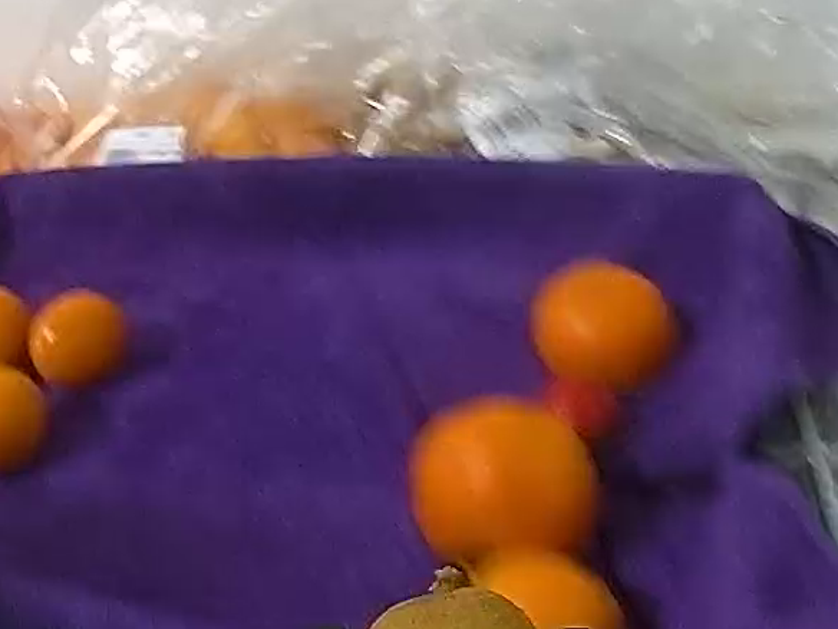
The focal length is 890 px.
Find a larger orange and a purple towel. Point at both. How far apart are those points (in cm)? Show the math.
Larger orange: at (501, 471), depth ~ 18.7 cm
Purple towel: at (214, 504), depth ~ 23.9 cm
Offset across the image ~ 7.7 cm
Depth offset = 23.9 - 18.7 = 5.2 cm
Straight-line distance = sqrt(offset across the image**2 + depth offset**2) = sqrt(7.7**2 + 5.2**2) = 9.3 cm
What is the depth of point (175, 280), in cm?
32.9
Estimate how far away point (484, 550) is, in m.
0.188
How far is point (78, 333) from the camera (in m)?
0.272
